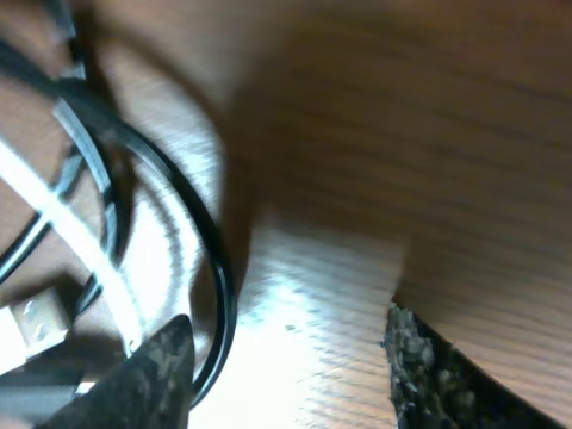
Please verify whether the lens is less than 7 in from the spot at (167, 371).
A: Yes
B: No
A
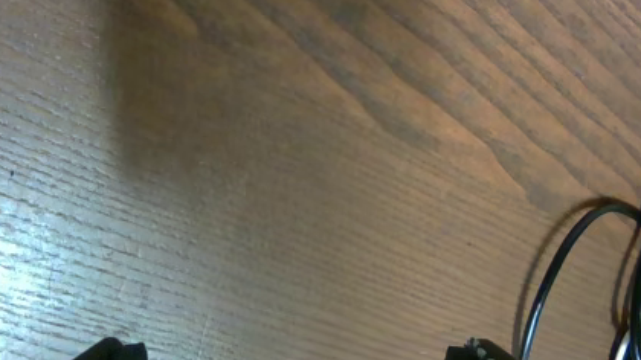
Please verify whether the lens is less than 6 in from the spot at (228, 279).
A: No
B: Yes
A
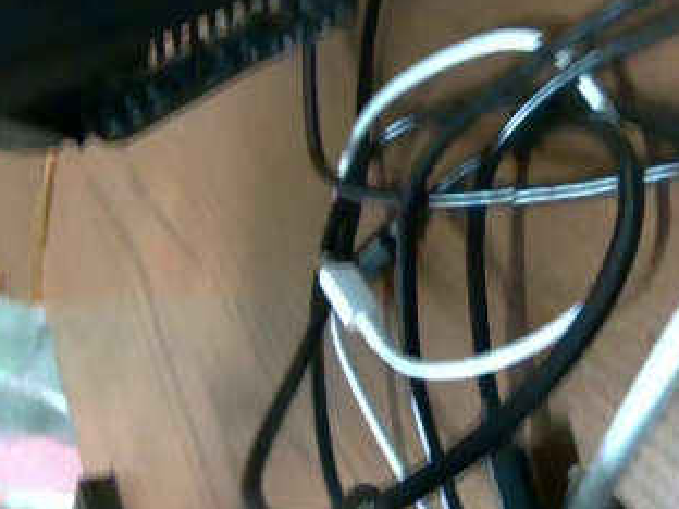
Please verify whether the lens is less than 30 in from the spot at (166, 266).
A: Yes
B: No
A
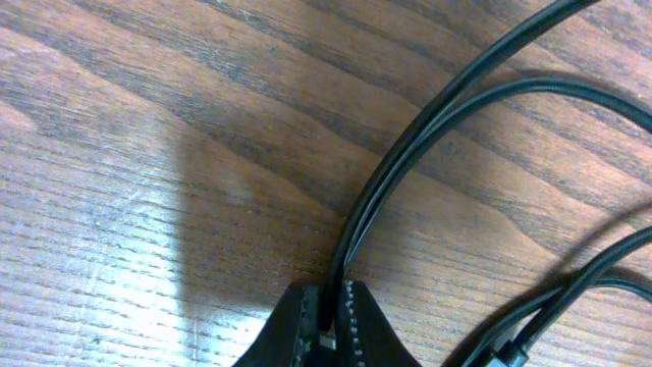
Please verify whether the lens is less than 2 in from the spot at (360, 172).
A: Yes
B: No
B
